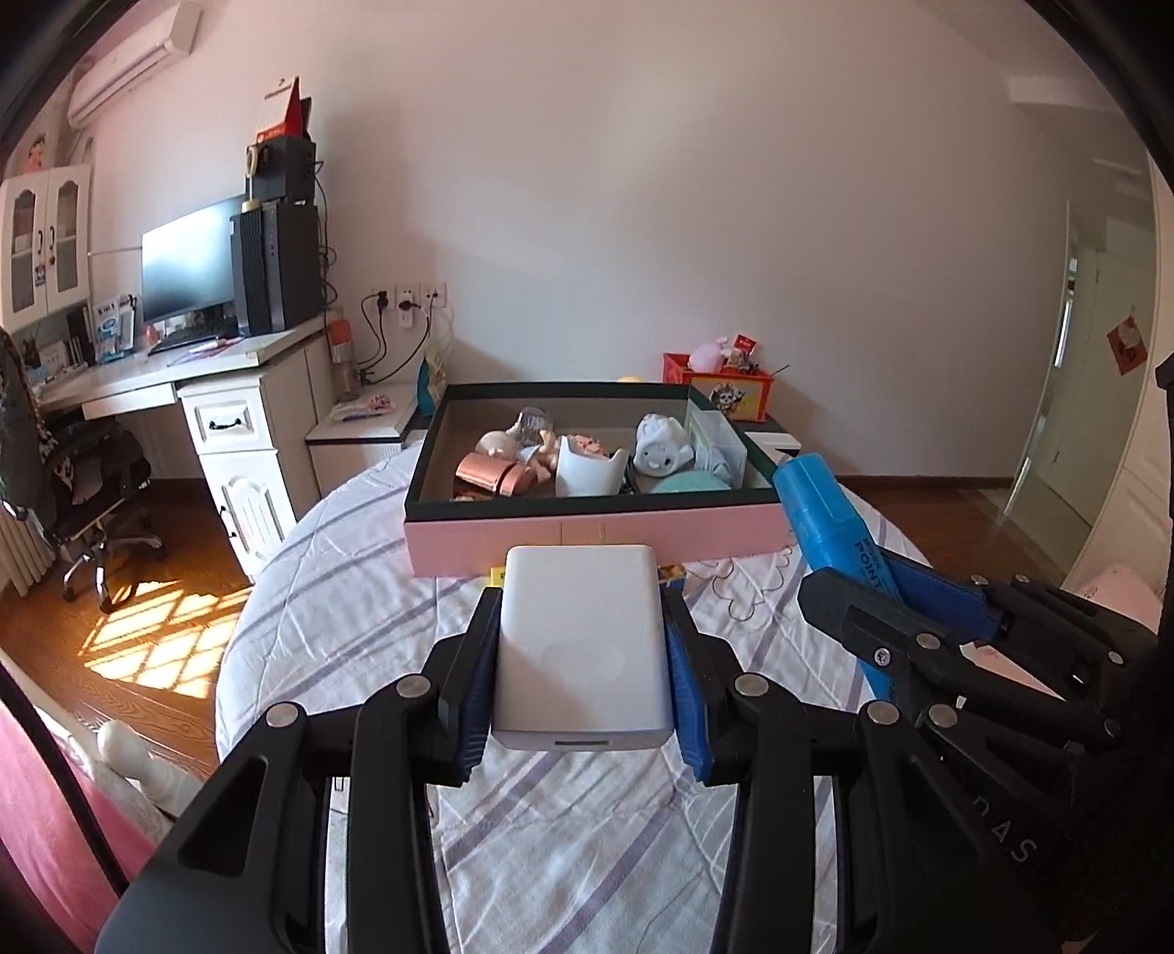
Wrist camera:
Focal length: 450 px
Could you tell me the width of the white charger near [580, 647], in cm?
Somewhere near 3.8 centimeters.

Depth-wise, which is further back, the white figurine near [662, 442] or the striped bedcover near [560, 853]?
The white figurine is deeper.

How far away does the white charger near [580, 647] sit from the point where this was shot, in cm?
Its depth is about 9.7 centimeters.

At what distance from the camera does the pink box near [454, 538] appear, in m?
That's 0.284 meters.

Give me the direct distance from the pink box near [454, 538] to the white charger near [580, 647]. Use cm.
About 20.4 centimeters.

